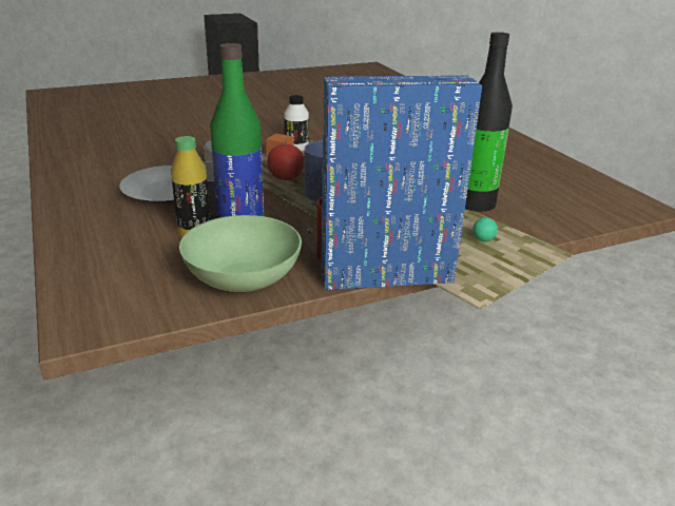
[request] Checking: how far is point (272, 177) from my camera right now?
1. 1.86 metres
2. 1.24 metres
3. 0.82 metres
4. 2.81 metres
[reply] 2. 1.24 metres
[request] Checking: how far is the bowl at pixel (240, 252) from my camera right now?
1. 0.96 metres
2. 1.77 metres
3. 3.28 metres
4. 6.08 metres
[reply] 1. 0.96 metres
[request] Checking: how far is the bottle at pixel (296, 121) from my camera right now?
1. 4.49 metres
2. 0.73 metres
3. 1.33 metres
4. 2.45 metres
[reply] 3. 1.33 metres
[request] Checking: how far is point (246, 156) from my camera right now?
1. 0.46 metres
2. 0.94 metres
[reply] 2. 0.94 metres
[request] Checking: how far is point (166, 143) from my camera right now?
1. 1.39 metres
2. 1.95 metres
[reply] 1. 1.39 metres
